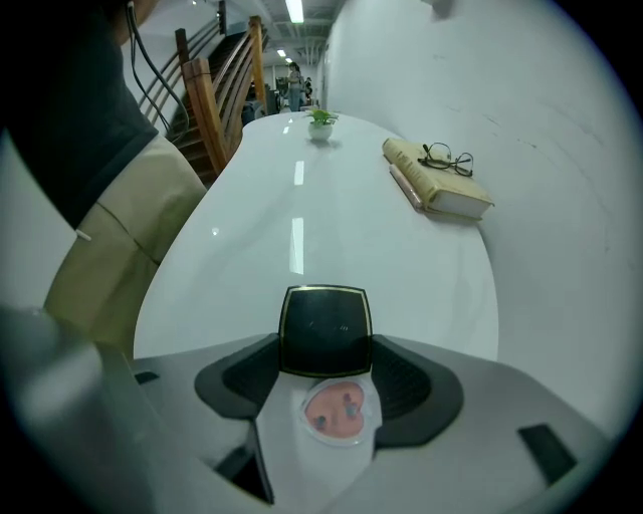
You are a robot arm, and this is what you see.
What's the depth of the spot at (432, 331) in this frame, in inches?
4.7 inches
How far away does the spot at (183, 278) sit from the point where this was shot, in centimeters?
13.6 centimeters
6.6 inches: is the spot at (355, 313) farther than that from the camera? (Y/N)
N
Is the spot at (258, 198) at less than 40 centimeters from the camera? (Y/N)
Y
